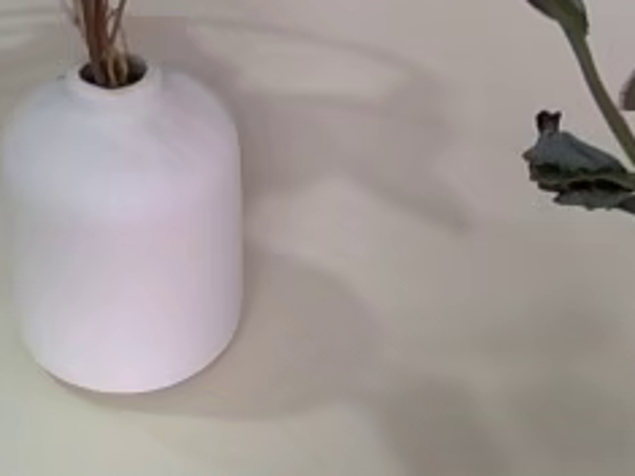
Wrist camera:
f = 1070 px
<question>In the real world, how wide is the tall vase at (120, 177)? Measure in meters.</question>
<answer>0.071 m or so.</answer>
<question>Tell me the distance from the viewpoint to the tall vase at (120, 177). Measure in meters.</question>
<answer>I'd estimate 0.303 m.</answer>
